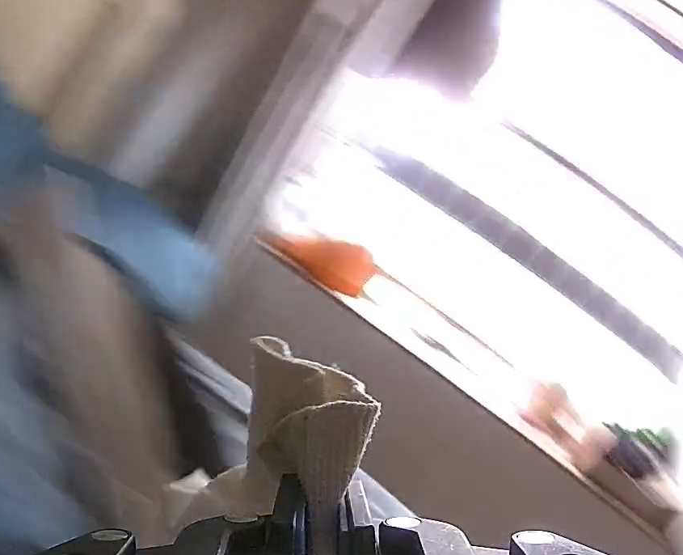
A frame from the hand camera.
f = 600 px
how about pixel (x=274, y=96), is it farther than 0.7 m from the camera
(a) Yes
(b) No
(a)
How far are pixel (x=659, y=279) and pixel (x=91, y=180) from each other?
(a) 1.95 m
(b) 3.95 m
(a)
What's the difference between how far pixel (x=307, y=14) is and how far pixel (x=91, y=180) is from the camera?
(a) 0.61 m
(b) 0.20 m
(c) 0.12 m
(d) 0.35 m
(a)
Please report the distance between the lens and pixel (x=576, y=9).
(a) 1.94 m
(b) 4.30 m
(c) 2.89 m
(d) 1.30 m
(a)
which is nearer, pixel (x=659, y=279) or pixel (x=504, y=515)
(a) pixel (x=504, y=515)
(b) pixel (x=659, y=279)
(a)
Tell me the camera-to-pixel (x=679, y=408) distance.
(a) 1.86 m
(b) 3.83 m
(a)
